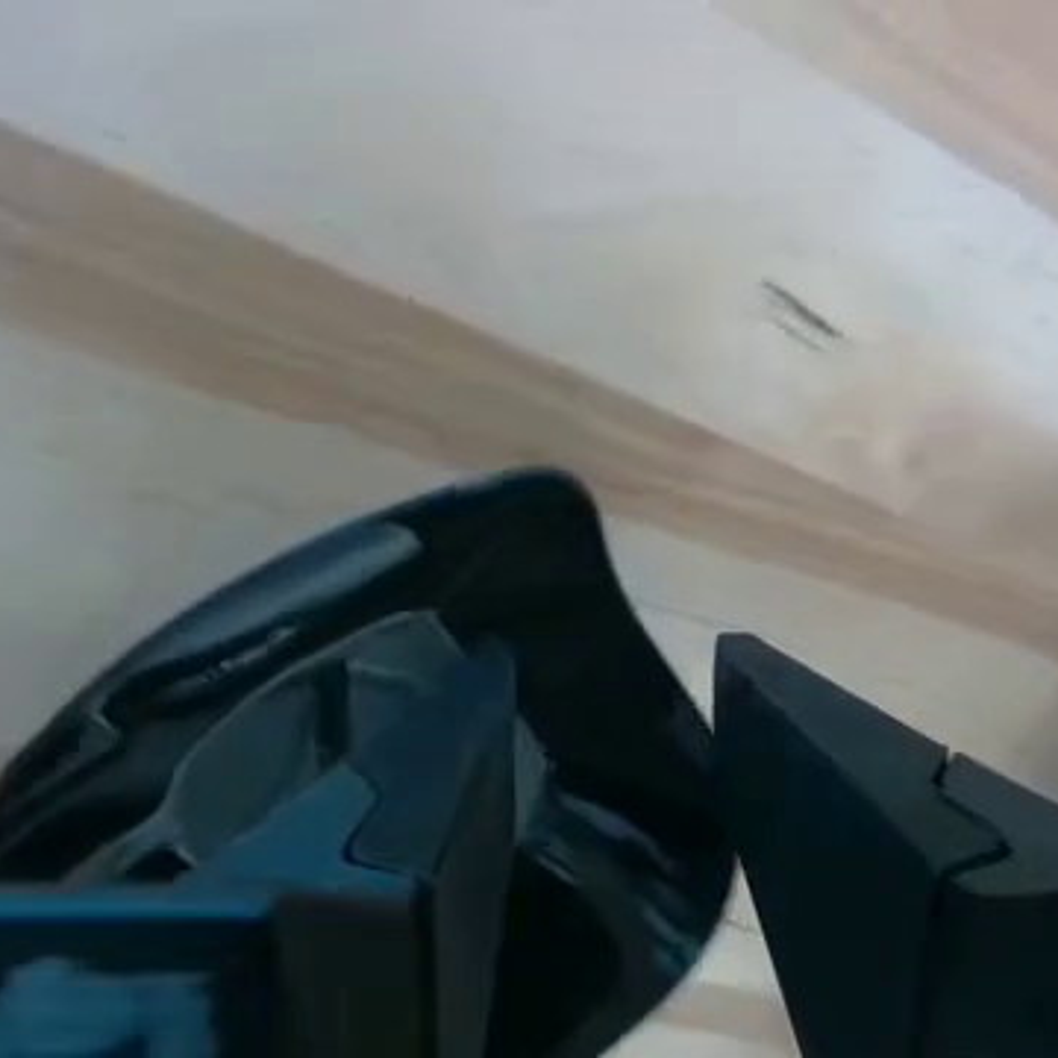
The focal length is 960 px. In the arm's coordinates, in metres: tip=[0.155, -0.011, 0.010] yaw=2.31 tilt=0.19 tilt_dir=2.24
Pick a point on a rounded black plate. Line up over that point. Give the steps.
Rounded black plate: at (315, 733)
Going straight down, the gripper lands at: (612, 636)
Error right in the picture ≈ -0.037 m
Error up in the picture ≈ -0.007 m
Picture right, in the arm's axes = (cos(yaw), sin(yaw)) = (cos(2.31), sin(2.31)) = (-0.674, 0.739)
Picture up, in the arm's axes = (-sin(yaw), cos(yaw)) = (-0.739, -0.674)
Move = error right × picture right + error up × picture up = -0.037 × (-0.674, 0.739) + (-0.007) × (-0.739, -0.674) = (0.030, -0.023) m
Goal = tip + move = (0.155, -0.011) + (0.030, -0.023) = (0.185, -0.034) m
Length of the move = √(0.030² + (-0.023)²) = 0.038 m
Already lined up (within 0.02 m)? 0.038 ≥ 0.02, so no
